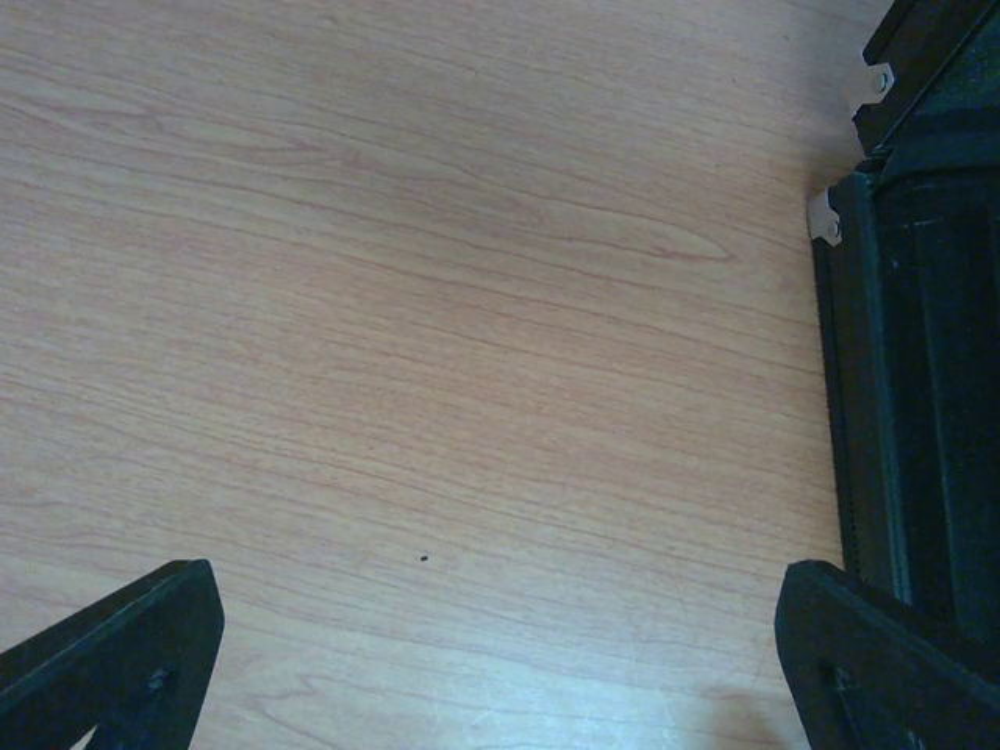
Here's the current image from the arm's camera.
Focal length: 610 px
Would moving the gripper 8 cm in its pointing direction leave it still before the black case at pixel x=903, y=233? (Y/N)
Y
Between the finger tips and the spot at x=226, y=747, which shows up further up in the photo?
The finger tips
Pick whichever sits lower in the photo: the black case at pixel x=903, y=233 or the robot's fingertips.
The robot's fingertips
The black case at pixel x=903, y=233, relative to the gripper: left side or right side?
Right
